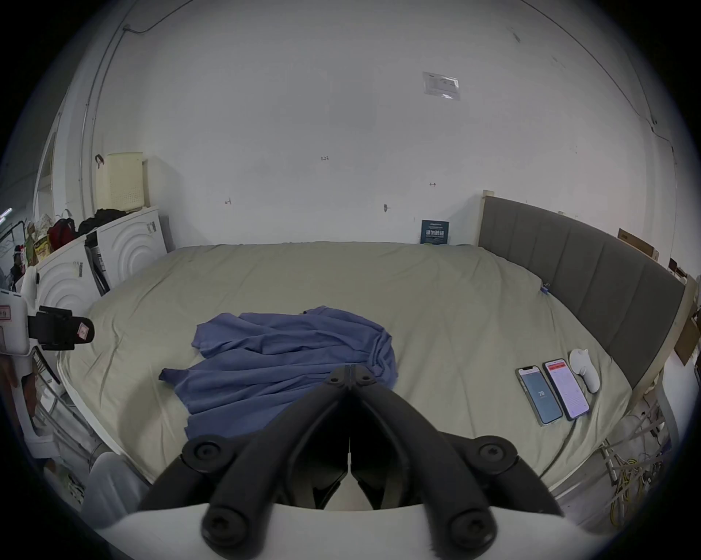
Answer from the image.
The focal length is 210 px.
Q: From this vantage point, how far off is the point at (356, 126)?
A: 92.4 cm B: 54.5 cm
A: A
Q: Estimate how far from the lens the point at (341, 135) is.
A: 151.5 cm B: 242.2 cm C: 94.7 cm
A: C
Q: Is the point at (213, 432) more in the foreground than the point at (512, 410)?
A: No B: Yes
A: B
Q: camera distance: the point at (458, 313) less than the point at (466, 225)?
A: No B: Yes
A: B
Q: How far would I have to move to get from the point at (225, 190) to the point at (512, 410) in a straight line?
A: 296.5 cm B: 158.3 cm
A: B
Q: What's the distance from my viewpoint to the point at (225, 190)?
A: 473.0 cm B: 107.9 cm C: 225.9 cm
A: B
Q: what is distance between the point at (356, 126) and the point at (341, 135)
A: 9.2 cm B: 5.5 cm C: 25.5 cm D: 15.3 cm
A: A
